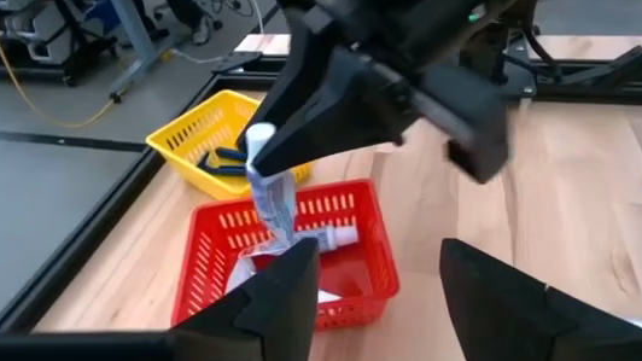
[request] Point (179,180) is how far from the small white tube at (274,205) (inches)? Leave out the unit.
[reply] 9.9
[request] Can you tell how far the small white tube at (274,205) is from the camera (inches)? Leave out the unit.
[reply] 9.3
[request] Please estimate how far point (457,318) lies from point (384,252). Use inches. Leave out the unit.
[reply] 7.1
[request] Is point (179,180) in front of point (28,141), as seen from the camera?
[reply] Yes
[request] Which is at a greater distance from the camera, point (97,79) or point (567,24)?
[reply] point (97,79)
[request] What is the Euclidean distance between point (56,283) and point (97,79) (inches)? Leave out the unit.
[reply] 106.4
